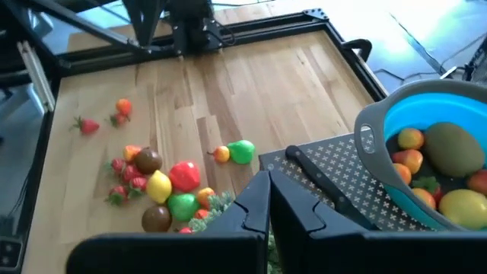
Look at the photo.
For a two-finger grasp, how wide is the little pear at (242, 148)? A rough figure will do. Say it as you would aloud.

Five centimetres

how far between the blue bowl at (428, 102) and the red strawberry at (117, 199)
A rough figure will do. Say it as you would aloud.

Fifty-one centimetres

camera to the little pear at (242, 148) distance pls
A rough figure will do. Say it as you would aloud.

Forty-eight centimetres

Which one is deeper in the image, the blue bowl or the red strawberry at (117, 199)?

The red strawberry

